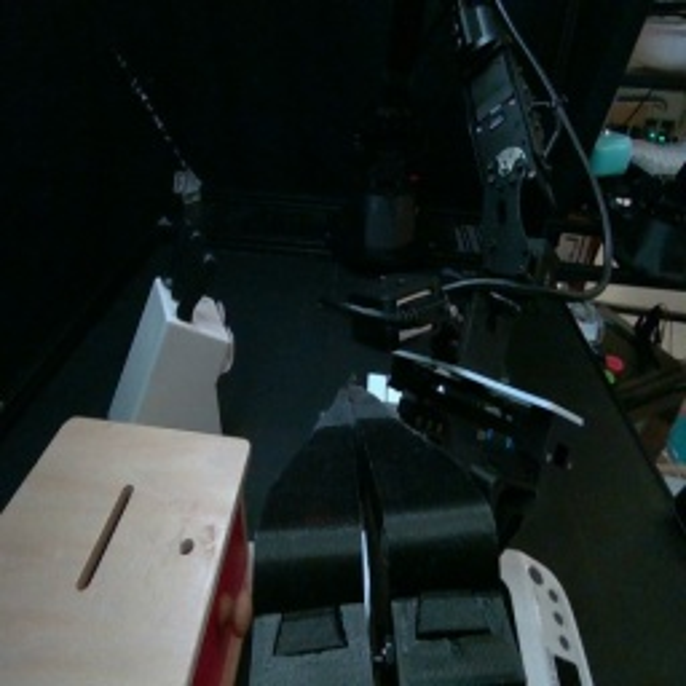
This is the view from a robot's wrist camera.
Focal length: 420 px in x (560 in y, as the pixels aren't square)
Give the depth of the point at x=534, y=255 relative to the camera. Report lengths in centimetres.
32.7 centimetres.

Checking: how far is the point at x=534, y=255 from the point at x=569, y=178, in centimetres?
64.1 centimetres.

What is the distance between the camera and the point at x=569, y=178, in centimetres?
84.9 centimetres.

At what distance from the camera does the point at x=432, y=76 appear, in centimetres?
82.0 centimetres.

